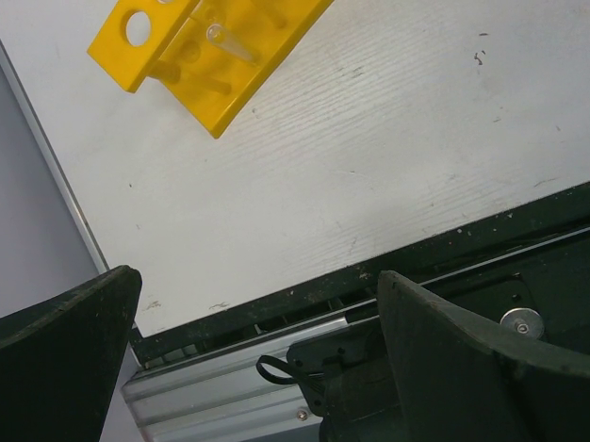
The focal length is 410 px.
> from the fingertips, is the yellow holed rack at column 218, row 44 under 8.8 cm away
No
